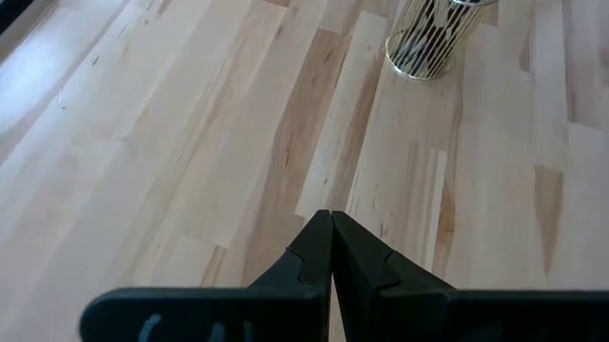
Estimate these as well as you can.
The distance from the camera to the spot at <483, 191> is 12.1 inches.
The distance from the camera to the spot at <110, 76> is 12.7 inches.
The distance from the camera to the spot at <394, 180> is 12.0 inches.
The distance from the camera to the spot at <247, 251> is 10.5 inches.
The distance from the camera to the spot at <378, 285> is 2.4 inches.
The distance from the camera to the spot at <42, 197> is 10.6 inches.
